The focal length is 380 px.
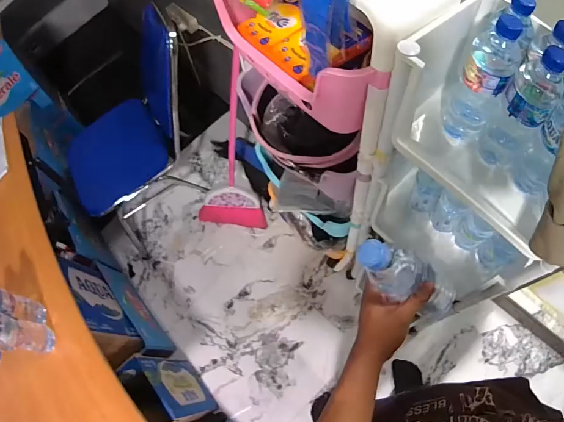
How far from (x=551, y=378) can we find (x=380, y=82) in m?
1.596

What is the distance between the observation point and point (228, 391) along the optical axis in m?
1.432

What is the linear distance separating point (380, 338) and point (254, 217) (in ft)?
4.204

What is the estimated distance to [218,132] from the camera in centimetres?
193.0

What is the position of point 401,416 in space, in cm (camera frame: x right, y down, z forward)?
(16.1, 30.9, 48.3)

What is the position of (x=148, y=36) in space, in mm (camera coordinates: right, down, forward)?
(-477, -569, 1120)

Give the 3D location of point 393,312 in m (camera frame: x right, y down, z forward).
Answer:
(0.129, 0.122, 0.422)

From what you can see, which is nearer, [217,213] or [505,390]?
[505,390]

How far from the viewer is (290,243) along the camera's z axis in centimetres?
159.9

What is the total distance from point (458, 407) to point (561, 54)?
1.537 ft

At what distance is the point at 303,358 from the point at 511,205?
1.165 metres

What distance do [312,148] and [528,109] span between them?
523 mm

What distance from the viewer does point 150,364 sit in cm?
121.0

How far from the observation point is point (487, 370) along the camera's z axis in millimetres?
1301

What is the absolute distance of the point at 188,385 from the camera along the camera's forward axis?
1.268 m

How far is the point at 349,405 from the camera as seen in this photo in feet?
1.317

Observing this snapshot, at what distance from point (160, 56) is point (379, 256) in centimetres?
100.5

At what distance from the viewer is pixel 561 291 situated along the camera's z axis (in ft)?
3.215

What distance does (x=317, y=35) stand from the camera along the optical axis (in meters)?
0.447
